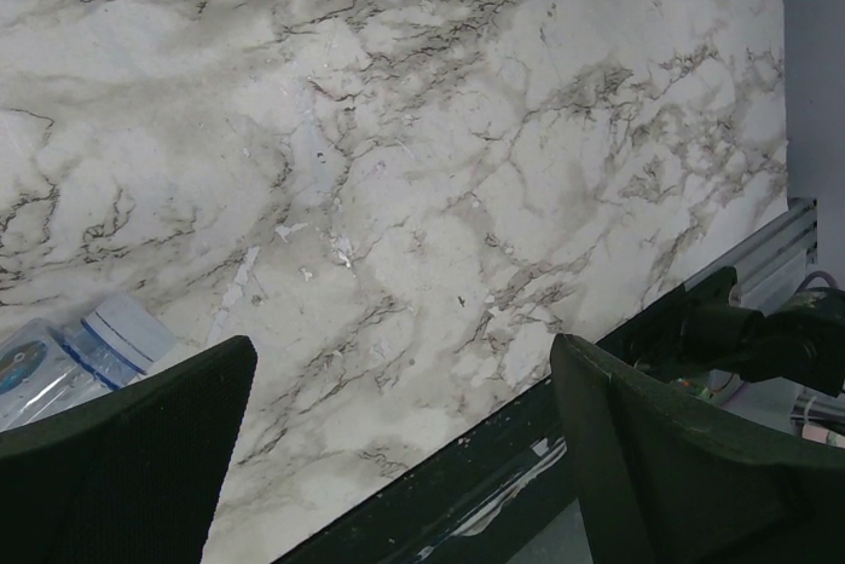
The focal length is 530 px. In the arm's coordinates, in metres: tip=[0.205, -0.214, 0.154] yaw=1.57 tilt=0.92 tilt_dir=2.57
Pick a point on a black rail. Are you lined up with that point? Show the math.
Black rail: pixel (491, 468)
Spot straight below the gripper: (243, 283)
Error right in the picture ≈ 0.176 m
Error up in the picture ≈ -0.156 m
Picture right, in the arm's axes = (cos(yaw), sin(yaw)) = (cos(1.57), sin(1.57)) = (0.001, 1.000)
Picture up, in the arm's axes = (-sin(yaw), cos(yaw)) = (-1.000, 0.001)
Move = error right · picture right + error up · picture up = 0.176 · (0.001, 1.000) + (-0.156) · (-1.000, 0.001) = (0.156, 0.176) m
Target = tip + move = (0.205, -0.214) + (0.156, 0.176) = (0.361, -0.038) m
Length of the move = √(0.156² + 0.176²) = 0.235 m
Lined up (within 0.02 m)? 0.235 ≥ 0.02, so no
